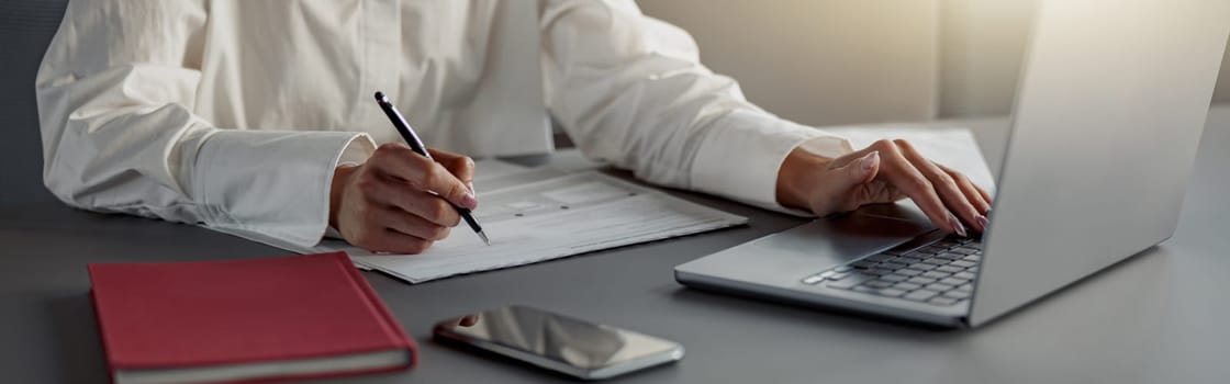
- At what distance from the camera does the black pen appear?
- Depth: 1.17 m.
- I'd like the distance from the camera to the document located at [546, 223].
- Roughly 1.25 m.
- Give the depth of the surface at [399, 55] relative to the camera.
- About 1.53 m.
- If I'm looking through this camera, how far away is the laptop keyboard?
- Roughly 1.06 m.
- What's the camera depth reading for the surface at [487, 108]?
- 1.68 m from the camera.
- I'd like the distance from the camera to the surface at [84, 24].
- Close to 1.30 m.
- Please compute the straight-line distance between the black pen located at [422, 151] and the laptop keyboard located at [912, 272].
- Straight line: 0.32 m.
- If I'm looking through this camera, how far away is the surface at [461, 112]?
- That's 1.66 m.
